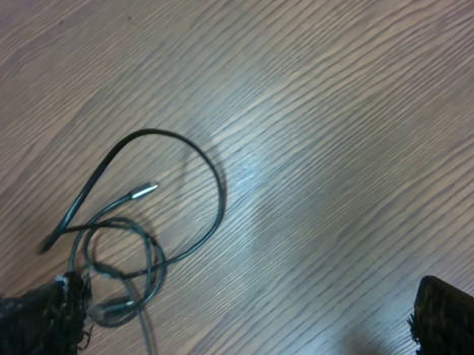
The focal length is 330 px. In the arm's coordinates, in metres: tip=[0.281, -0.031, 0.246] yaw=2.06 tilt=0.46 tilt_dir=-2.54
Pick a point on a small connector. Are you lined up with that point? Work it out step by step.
Small connector: at (148, 187)
Going straight down, the gripper lands at: (271, 210)
Offset right in the image ≈ -0.136 m
Offset up in the image ≈ 0.023 m
Image right, in the arm's axes = (cos(yaw), sin(yaw)) = (cos(2.06), sin(2.06)) = (-0.470, 0.883)
Image up, in the arm's axes = (-sin(yaw), cos(yaw)) = (-0.883, -0.470)
Move = offset right × image right + offset up × image up = -0.136 × (-0.470, 0.883) + 0.023 × (-0.883, -0.470) = (0.044, -0.131) m
Goal = tip + move = (0.281, -0.031) + (0.044, -0.131) = (0.325, -0.162) m
Distance to move = √(0.044² + (-0.131)²) = 0.138 m
Lined up (within 0.02 m)? 0.138 ≥ 0.02, so no
